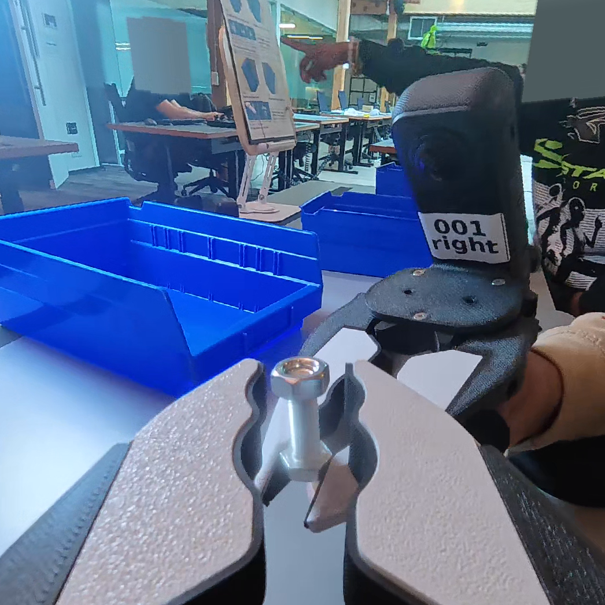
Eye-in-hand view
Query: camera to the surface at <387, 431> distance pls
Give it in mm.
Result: Depth: 94 mm.
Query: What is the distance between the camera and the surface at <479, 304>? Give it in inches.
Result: 8.1 in, roughly.
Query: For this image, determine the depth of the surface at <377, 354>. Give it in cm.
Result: Somewhere near 19.8 cm.
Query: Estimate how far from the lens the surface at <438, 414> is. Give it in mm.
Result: Looks like 100 mm.
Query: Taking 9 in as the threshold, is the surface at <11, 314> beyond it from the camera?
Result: yes
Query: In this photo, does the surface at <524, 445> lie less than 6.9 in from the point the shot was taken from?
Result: no
